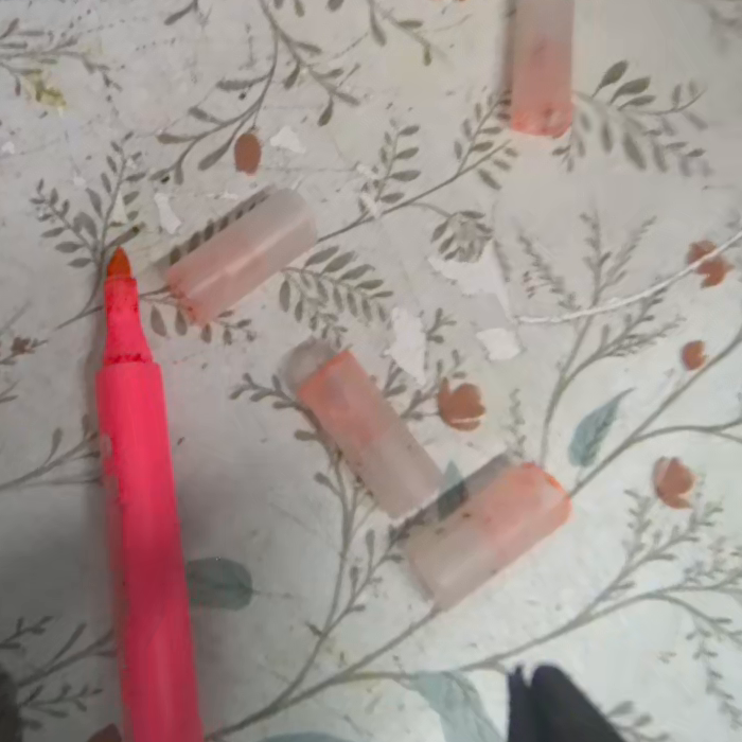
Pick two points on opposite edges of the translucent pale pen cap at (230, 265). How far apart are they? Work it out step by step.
Actual span ≈ 3.7 cm
Edge pixels: (179, 304), (308, 206)
Apparent span = √((308 - 179)² + (304 - 206)²) = 162 px
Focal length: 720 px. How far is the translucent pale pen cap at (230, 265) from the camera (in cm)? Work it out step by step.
Distance = focal length × actual span / apparent span = 720 × 3.7 / 162 = 16.4 cm
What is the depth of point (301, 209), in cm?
17.0
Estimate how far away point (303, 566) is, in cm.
16.3
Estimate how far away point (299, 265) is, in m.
0.180
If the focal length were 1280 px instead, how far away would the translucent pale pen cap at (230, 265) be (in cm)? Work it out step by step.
Distance = focal length × actual span / apparent span = 1280 × 3.7 / 162 = 29.2 cm
